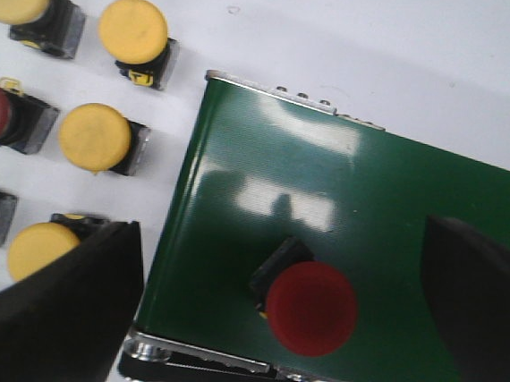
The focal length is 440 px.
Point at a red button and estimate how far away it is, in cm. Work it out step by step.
Location: (310, 301)
Edges: (279, 276), (345, 342)
Size in the image = sqrt((345 - 279)^2 + (342 - 276)^2) = 93 px
Real size: about 3.7 cm
Depth = focal length * real size / size in the image = 440 * 3.7 / 93 = 17.5 cm
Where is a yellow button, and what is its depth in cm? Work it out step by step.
Location: (133, 32)
Edges: (108, 5), (158, 55)
Size in the image = sqrt((158 - 108)^2 + (55 - 5)^2) = 71 px
Real size: about 3.8 cm
Depth = focal length * real size / size in the image = 440 * 3.8 / 71 = 23.5 cm
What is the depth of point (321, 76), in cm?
33.6
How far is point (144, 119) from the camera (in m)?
0.317
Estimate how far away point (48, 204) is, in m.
0.306
